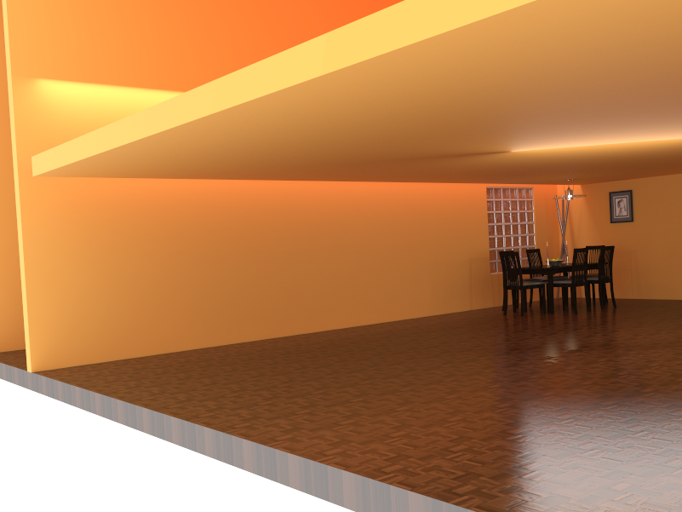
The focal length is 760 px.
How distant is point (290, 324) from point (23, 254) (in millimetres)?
2992

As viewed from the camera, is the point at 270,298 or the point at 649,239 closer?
the point at 270,298

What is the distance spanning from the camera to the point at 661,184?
34.2 feet

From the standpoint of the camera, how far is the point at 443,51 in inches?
117

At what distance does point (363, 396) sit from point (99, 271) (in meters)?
3.48

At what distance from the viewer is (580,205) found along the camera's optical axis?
37.5ft

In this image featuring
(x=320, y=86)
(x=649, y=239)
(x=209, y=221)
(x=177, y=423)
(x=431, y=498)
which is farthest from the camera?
(x=649, y=239)

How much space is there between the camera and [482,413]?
4.20 metres

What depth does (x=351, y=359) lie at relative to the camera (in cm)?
648

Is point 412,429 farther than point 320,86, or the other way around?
point 412,429

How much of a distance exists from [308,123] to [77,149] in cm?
205

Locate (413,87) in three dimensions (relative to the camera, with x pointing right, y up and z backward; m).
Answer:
(0.35, 0.80, -3.61)

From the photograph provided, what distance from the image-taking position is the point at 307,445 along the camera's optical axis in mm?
3739

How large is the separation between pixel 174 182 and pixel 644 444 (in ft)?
18.2

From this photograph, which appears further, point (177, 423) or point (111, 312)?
point (111, 312)

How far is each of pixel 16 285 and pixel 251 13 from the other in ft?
13.4

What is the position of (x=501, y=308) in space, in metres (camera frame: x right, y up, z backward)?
(2.23, -0.73, -10.42)

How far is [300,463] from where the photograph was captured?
354cm

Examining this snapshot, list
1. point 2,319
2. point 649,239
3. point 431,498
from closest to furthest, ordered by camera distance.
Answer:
point 431,498
point 2,319
point 649,239

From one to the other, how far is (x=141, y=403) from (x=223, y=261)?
10.3 feet

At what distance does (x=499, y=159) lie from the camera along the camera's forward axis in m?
7.12

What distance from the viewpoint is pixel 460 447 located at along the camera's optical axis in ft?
11.6

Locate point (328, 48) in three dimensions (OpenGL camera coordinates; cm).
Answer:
(-5, 88, -322)
